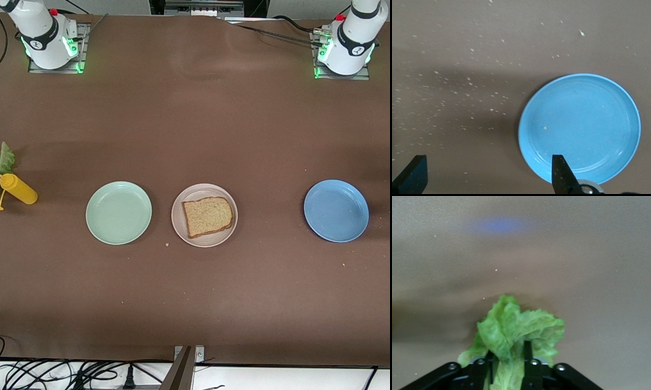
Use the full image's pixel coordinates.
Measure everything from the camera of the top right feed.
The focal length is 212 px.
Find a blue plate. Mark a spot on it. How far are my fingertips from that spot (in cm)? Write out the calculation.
Where the fingertips would meet: at (490, 159), depth: about 16.4 cm
Blue plate: at (579, 127), depth: about 36.0 cm
Forward = object depth - fingertip depth = 36.0 - 16.4 = 19.6 cm
Right of the fingertips: about 14.0 cm
Down from the fingertips: about 1.9 cm
Distance = sqrt(forward^2 + right^2 + down^2) = sqrt(19.6^2 + 14.0^2 + 1.9^2) = 24.2 cm
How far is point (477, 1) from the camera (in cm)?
33.2
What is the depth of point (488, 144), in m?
0.371
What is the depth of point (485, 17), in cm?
33.6
